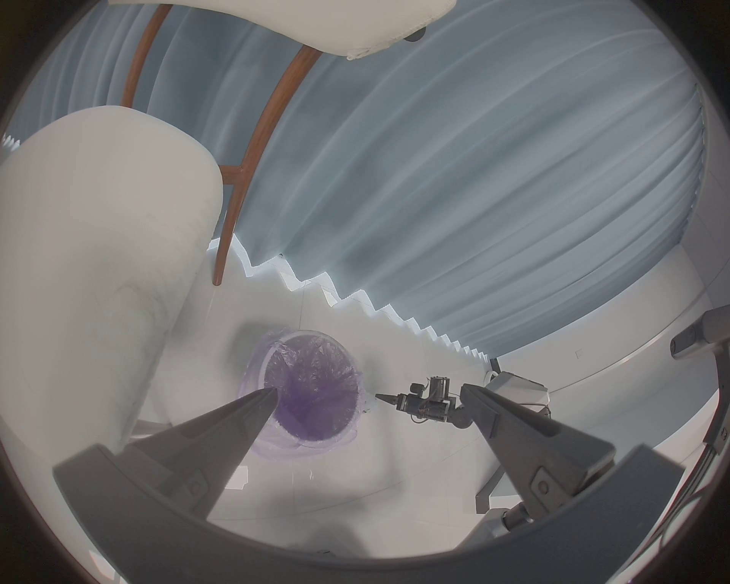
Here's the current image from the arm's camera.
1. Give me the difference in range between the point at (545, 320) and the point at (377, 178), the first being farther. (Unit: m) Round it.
0.75 metres.
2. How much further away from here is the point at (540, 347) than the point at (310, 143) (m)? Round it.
1.18 metres.
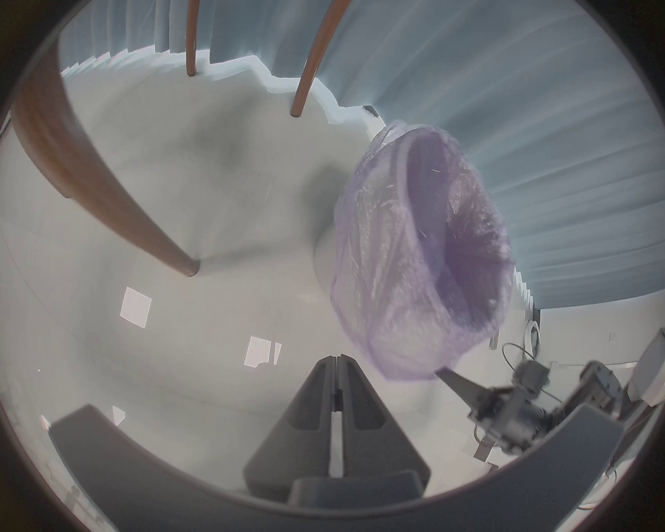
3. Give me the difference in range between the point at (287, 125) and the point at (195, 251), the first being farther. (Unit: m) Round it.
0.10 metres.
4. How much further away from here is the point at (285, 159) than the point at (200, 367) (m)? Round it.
0.09 metres.
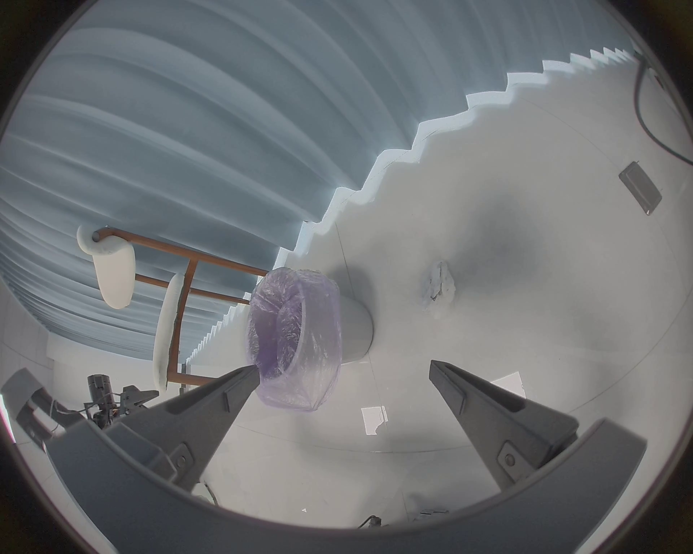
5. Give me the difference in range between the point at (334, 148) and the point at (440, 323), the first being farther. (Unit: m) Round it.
0.13 metres.
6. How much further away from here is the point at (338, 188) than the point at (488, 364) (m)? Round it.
0.37 metres.
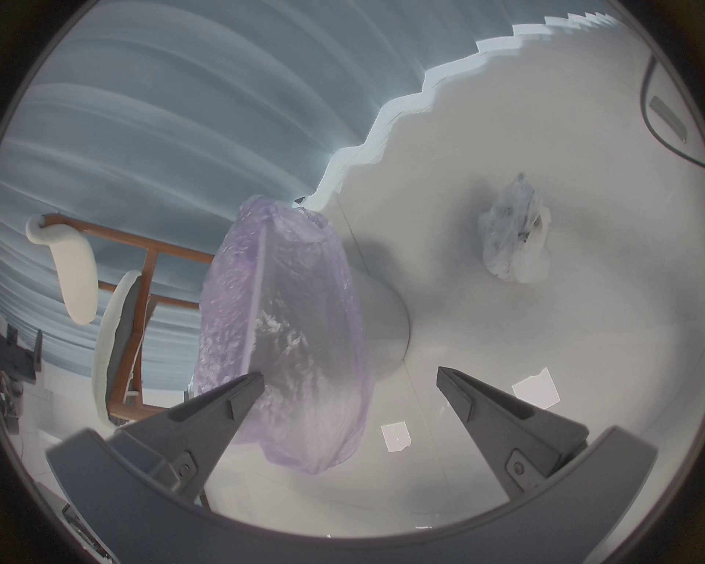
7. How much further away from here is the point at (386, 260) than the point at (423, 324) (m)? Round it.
0.07 metres.
